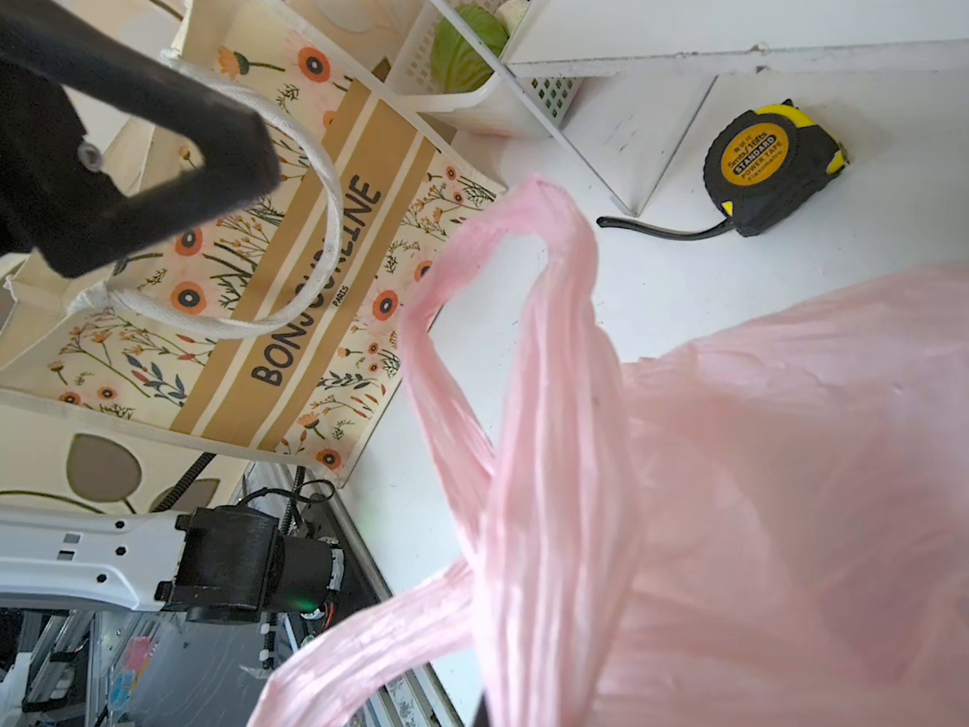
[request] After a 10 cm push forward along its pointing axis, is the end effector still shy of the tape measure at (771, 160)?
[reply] yep
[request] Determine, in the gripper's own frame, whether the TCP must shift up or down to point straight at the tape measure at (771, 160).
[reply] up
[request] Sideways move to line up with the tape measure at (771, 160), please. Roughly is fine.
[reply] 15 cm to the right
